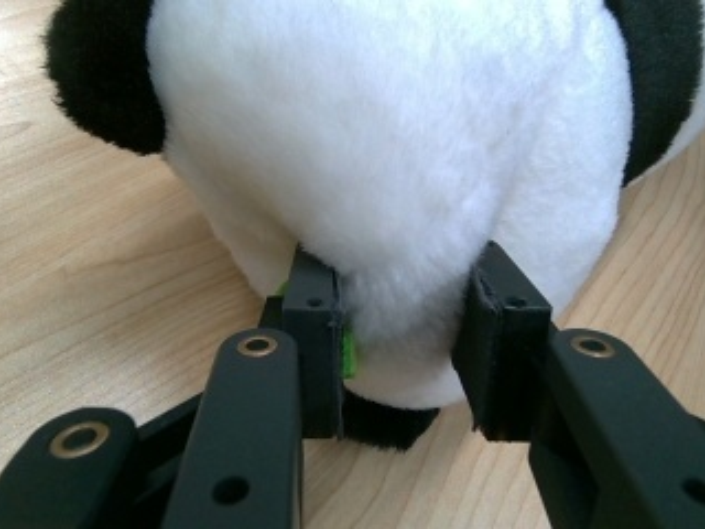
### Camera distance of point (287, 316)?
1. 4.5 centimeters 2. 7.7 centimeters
2.

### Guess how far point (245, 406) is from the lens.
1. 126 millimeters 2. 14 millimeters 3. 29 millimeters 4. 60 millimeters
4.

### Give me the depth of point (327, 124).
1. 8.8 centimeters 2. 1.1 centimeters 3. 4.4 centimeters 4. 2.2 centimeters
1.

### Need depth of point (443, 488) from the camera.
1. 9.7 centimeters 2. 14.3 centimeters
2.

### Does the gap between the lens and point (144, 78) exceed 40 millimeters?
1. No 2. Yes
2.

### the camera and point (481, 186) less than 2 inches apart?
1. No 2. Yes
1.

